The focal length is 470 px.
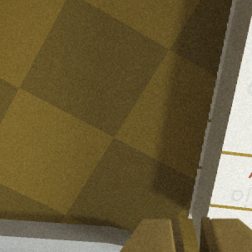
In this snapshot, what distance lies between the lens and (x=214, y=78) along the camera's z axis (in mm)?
216

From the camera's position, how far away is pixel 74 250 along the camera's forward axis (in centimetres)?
23.7

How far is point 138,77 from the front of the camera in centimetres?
21.6

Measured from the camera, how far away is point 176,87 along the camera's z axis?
0.714ft

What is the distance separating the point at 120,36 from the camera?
208mm
